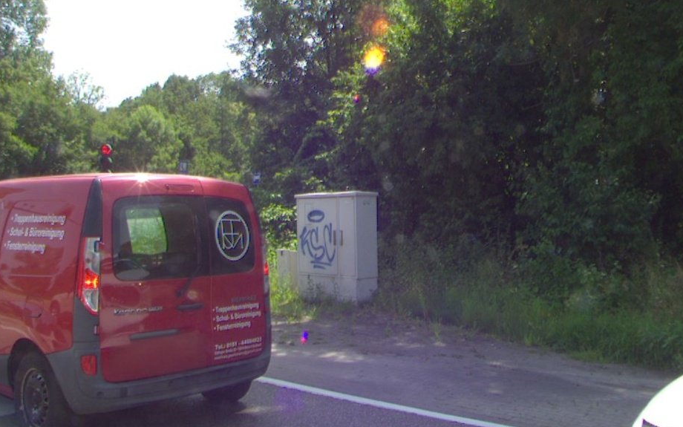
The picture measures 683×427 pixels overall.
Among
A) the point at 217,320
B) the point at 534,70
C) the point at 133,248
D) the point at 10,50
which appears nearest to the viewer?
the point at 133,248

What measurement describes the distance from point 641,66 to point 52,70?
72.5 m

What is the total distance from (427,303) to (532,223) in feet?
12.8

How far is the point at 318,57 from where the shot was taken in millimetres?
21059

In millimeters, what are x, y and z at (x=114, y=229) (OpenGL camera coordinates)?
(-1453, -101, -4631)

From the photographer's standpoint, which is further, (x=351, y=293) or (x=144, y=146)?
(x=144, y=146)

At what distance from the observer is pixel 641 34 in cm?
1096

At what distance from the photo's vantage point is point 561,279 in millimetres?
10110

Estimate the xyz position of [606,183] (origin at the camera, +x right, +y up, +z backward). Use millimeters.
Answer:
(4196, 464, -11675)

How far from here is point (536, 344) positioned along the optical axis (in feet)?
27.4

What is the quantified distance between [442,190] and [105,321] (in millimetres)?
9734

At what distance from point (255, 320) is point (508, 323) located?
441cm

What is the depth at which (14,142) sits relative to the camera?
5148 centimetres

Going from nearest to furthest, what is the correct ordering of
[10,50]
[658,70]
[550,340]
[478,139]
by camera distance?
1. [550,340]
2. [658,70]
3. [478,139]
4. [10,50]

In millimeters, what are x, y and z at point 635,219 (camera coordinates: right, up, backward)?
(4338, -90, -10852)

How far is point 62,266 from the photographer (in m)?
4.60

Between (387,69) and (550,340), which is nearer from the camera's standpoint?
(550,340)

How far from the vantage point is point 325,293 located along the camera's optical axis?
11.1m

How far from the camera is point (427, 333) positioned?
29.7 ft

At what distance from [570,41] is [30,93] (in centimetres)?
5451

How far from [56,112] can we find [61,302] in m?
55.9

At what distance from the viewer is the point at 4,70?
59.8m
